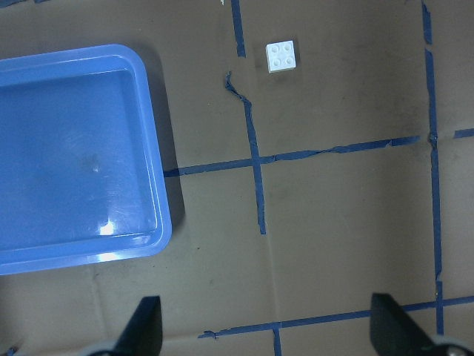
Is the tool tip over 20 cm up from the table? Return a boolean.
True
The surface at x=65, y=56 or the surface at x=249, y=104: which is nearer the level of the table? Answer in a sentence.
Of the surface at x=65, y=56 and the surface at x=249, y=104, the surface at x=249, y=104 is lower.
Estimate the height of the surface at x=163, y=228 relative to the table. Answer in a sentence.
Measured up from the table, the surface at x=163, y=228 is at 3.4 cm.
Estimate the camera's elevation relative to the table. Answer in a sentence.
The camera is 45.5 cm above the table.
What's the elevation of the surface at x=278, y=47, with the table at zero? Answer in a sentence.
The surface at x=278, y=47 is 2.3 cm above the table.
